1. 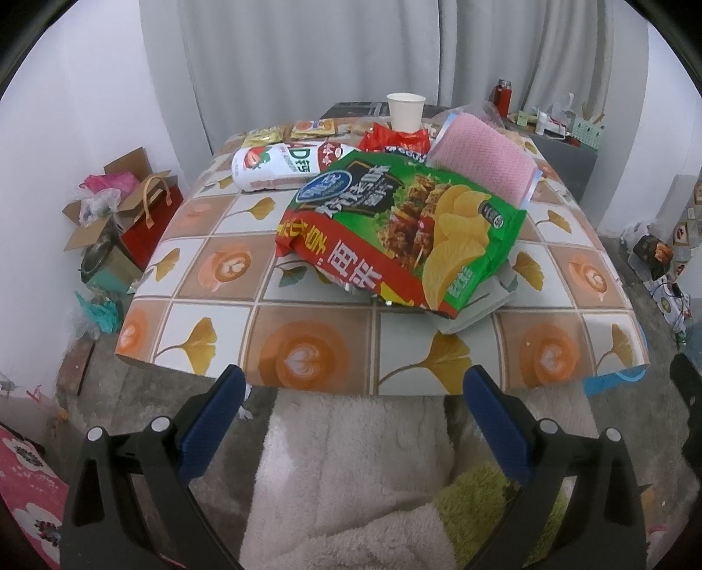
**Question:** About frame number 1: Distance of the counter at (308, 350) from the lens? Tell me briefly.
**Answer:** Roughly 196 millimeters.

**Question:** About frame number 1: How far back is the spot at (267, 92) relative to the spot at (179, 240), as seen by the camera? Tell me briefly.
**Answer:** Around 632 millimeters deeper.

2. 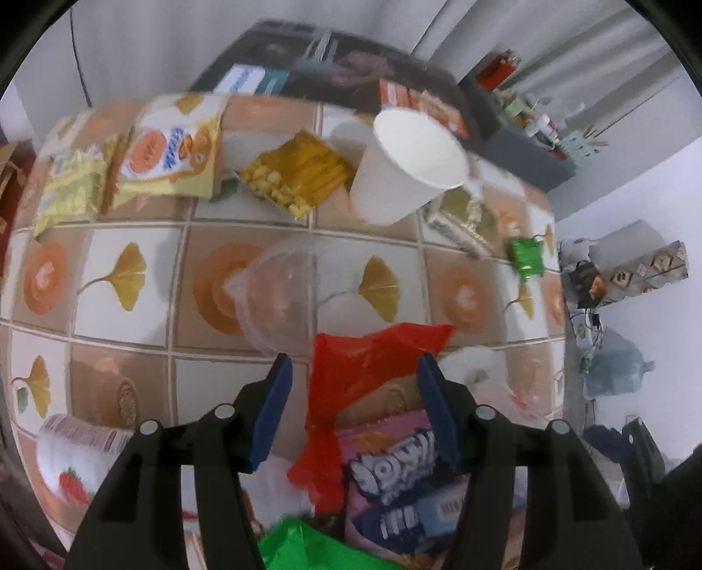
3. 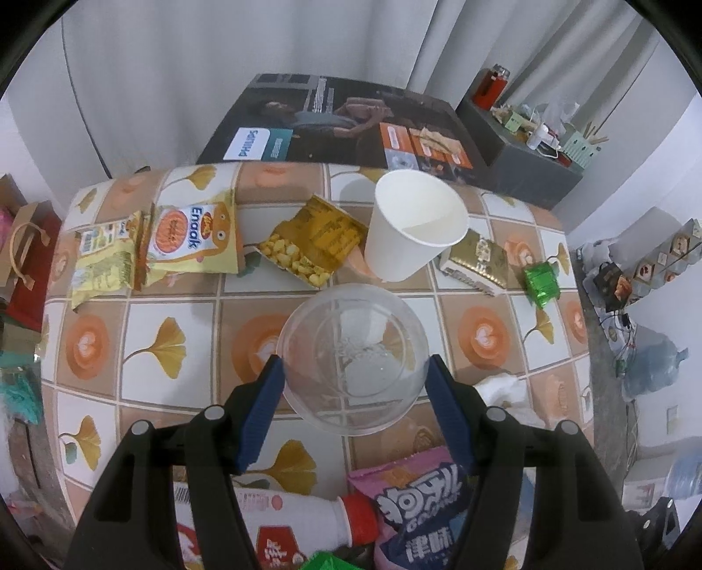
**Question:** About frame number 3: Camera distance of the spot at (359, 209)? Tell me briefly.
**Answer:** Maybe 264 millimeters.

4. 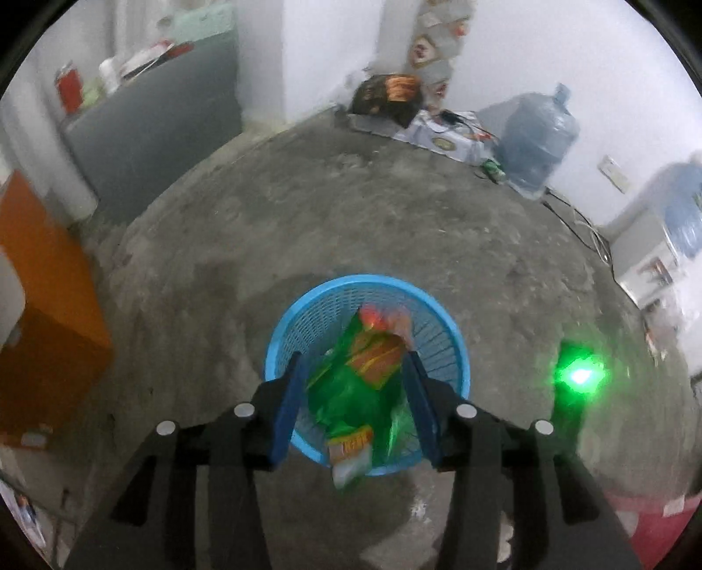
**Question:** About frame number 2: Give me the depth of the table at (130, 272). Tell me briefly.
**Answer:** Somewhere near 152 millimeters.

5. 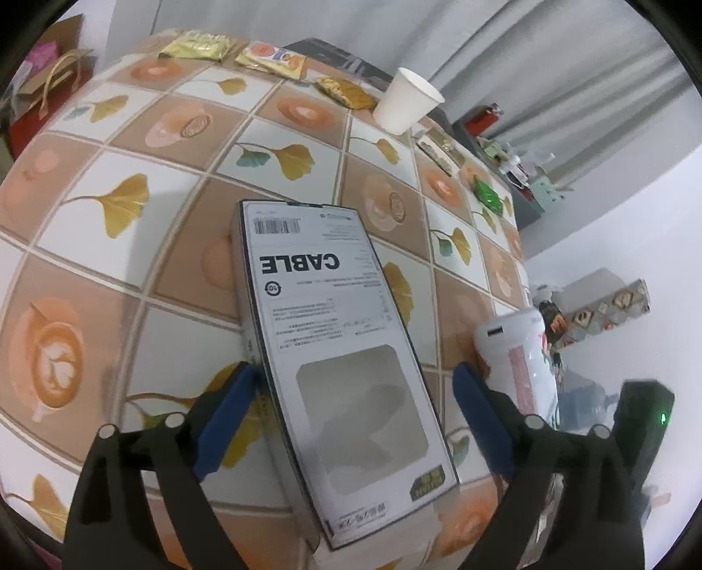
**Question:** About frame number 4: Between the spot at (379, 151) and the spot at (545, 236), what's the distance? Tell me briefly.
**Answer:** About 649 millimeters, straight-line.

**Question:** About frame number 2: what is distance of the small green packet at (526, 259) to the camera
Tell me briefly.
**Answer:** The depth is 266 millimeters.

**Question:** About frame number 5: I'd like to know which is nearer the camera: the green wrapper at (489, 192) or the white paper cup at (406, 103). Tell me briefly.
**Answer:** That would be the white paper cup.

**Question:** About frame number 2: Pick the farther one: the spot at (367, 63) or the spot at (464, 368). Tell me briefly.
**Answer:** The spot at (367, 63), by depth.

